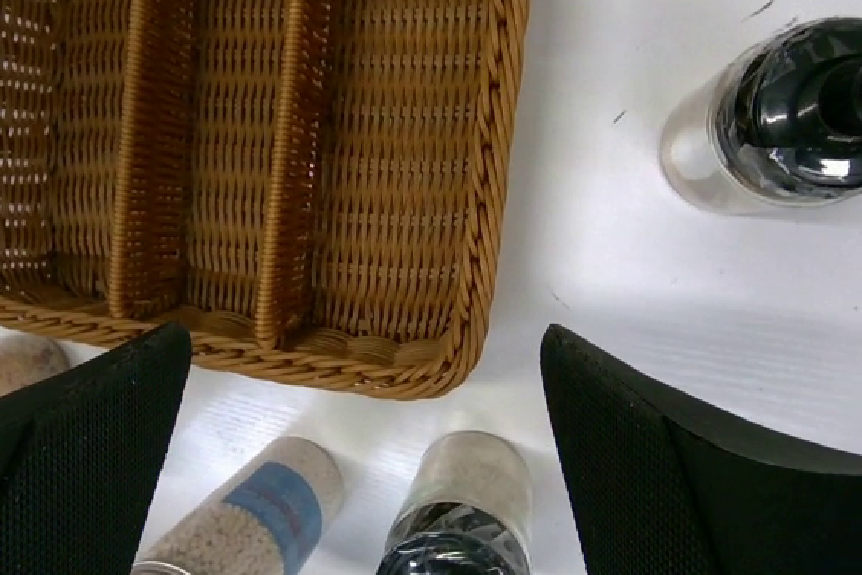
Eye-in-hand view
Question: does the gripper need to shift right to line up with the small blue label
Answer: no

Question: What is the current distance between the fingertips and the brown wicker tray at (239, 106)?
Answer: Distance is 234 millimetres.

Question: Distance from the jaw tips to the small blue label along the approach axis?
Answer: 19 millimetres from the fingertips.

